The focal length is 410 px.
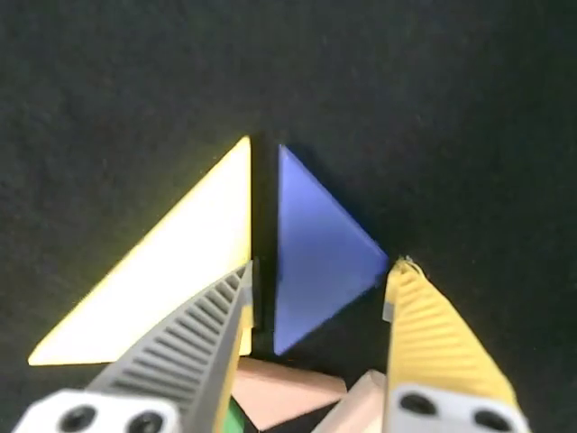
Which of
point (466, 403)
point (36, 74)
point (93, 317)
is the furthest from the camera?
point (93, 317)

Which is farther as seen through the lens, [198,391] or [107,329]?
[107,329]

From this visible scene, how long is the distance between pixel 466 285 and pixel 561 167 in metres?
0.04

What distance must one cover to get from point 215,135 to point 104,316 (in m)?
0.06

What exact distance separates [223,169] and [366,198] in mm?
43

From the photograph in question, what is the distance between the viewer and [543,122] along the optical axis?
11.4 centimetres

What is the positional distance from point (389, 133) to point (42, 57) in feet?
0.29

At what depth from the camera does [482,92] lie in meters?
0.11

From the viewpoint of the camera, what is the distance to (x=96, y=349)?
0.407ft

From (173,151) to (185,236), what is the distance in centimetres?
2.4

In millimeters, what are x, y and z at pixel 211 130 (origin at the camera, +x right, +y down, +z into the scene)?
(-18, -22, 109)

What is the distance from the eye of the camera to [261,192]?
118 mm

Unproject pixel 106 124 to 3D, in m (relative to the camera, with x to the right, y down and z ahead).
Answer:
(-0.045, -0.023, 0.107)

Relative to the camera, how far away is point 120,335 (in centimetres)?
12.2

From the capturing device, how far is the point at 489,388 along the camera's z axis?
0.08m

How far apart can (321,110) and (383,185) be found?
0.03 m

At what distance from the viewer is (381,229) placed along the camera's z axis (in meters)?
0.12

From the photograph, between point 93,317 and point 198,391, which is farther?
point 93,317

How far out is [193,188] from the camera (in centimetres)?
11.4

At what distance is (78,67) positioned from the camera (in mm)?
101

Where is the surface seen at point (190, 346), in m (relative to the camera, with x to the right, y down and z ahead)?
(-0.019, 0.030, 0.090)

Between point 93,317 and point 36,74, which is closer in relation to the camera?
point 36,74

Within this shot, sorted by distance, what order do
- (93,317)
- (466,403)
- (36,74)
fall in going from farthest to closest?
(93,317), (36,74), (466,403)
